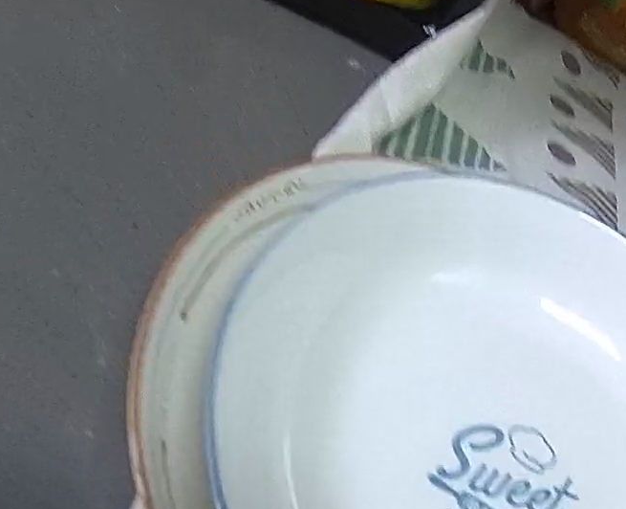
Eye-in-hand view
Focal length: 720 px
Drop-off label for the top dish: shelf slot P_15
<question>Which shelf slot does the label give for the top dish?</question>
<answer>Shelf slot P_15</answer>
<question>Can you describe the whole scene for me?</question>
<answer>Two round, pale dishes are stacked off-centre, the upper one with a blue rim and the word "Sweet" on it, and the lower one with a brown rim. Behind them is a white cloth printed with green striped triangles and dark dots, and a grey surface fills the left side. Parts of a dark object and something brownish show along the top edge.</answer>
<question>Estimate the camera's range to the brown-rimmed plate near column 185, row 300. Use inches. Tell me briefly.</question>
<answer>Around 7.2 inches.</answer>
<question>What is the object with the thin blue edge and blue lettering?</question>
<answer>A white plate or shallow bowl</answer>
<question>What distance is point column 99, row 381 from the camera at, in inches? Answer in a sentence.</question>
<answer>Point column 99, row 381 sits about 8.0 inches away.</answer>
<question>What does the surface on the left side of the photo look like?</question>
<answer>It is a plain, dark grey surface.</answer>
